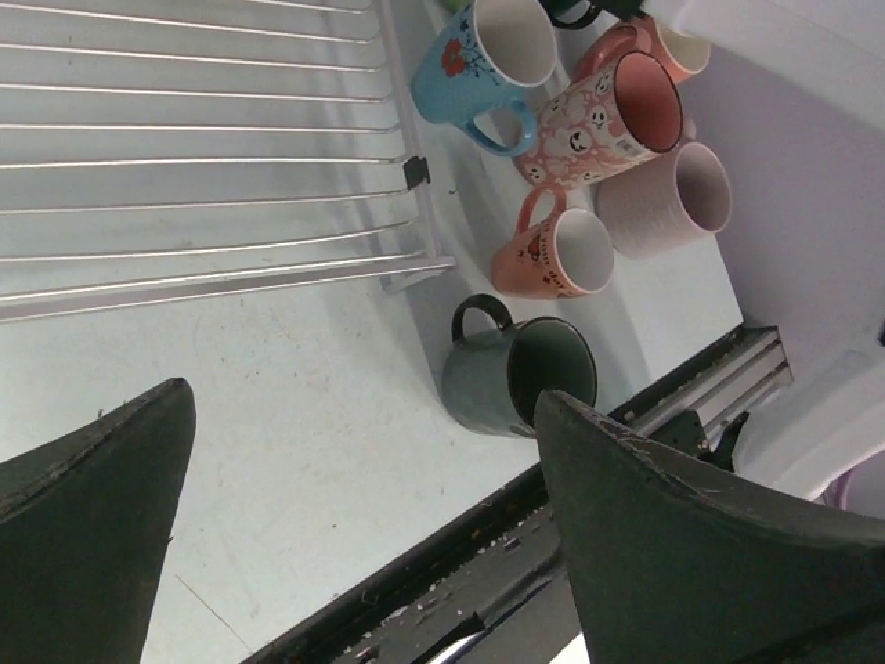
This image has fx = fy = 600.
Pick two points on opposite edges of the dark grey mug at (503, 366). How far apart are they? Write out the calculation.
Physical size: about 11.4 cm
Endpoints: (449, 357), (596, 383)
Size in pixels = sqrt((596 - 449)^2 + (383 - 357)^2) = 149 px
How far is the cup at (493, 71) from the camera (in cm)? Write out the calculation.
Physical size: about 9.3 cm
Endpoints: (426, 54), (541, 84)
Size in pixels = sqrt((541 - 426)^2 + (84 - 54)^2) = 119 px
Distance from the camera = focal length * physical size / size in pixels = 600 * 9.3 / 119 = 46.9 cm
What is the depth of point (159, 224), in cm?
39.8
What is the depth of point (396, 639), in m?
0.440
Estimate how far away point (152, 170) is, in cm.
40.0
